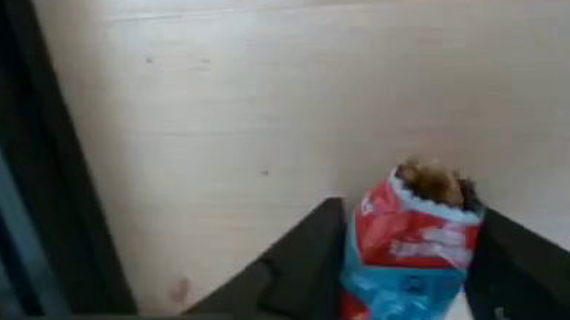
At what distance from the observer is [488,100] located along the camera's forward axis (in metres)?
0.092

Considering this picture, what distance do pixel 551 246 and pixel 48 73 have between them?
0.388 ft

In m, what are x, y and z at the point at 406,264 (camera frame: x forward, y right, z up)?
(0.082, 0.022, -0.018)

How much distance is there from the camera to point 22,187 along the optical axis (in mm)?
122

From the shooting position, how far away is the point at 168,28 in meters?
0.109

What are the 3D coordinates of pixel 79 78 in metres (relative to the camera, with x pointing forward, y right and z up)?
(0.122, -0.050, 0.020)

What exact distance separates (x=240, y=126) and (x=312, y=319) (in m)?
0.057

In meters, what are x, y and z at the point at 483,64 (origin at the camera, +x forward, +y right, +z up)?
(0.090, 0.040, 0.019)

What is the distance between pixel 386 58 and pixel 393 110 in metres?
0.012

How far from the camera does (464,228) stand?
80 mm

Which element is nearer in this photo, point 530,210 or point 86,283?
point 530,210

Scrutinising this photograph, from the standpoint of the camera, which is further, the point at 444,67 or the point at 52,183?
the point at 52,183

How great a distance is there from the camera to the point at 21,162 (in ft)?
0.397

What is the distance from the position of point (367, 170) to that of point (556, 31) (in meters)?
0.049

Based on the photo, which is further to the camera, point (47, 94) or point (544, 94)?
point (47, 94)

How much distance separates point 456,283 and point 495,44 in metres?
0.047

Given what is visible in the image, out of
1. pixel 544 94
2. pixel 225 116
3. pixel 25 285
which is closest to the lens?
pixel 544 94

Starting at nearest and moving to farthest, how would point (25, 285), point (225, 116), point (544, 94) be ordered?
point (544, 94), point (225, 116), point (25, 285)

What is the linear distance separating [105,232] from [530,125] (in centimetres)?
11.3

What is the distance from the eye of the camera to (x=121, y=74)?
0.118m

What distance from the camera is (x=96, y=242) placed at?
0.453 ft

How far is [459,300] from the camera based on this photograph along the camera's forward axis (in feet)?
0.373

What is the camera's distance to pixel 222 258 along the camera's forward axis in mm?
131
